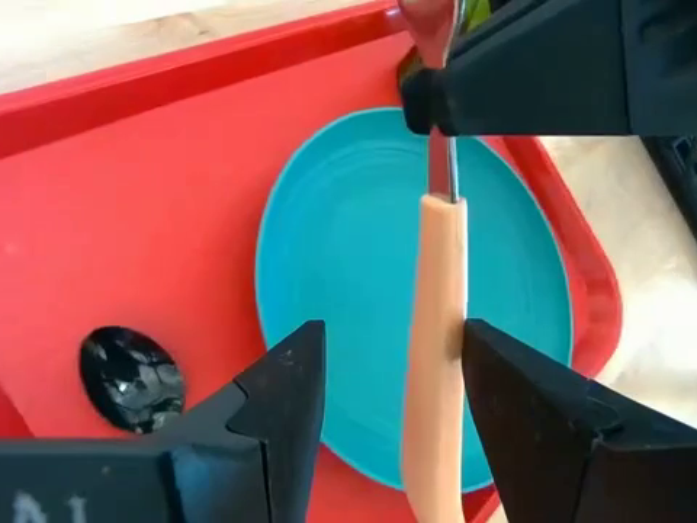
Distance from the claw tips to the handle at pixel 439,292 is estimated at 1.7 cm.
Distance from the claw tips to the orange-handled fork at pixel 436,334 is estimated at 1.0 cm.
